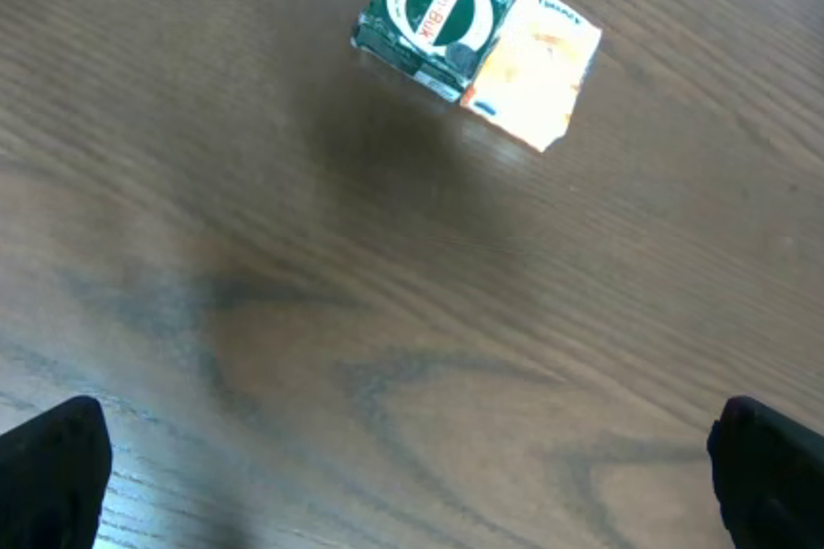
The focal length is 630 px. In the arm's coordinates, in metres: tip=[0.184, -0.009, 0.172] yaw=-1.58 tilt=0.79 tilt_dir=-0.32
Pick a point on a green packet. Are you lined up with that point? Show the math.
Green packet: pixel (432, 14)
Spot straight below the gripper: (273, 410)
Offset right in the picture ≈ 0.061 m
Offset up in the picture ≈ 0.187 m
Picture right, in the arm's axes = (cos(yaw), sin(yaw)) = (cos(-1.58), sin(-1.58)) = (-0.009, -1.000)
Picture up, in the arm's axes = (-sin(yaw), cos(yaw)) = (1.000, -0.009)
Move = offset right × picture right + offset up × picture up = 0.061 × (-0.009, -1.000) + 0.187 × (1.000, -0.009) = (0.186, -0.063) m
Target = tip + move = (0.184, -0.009) + (0.186, -0.063) = (0.370, -0.072) m
Length of the move = √(0.186² + (-0.063)²) = 0.196 m
Lined up (within 0.02 m)? 0.196 ≥ 0.02, so no
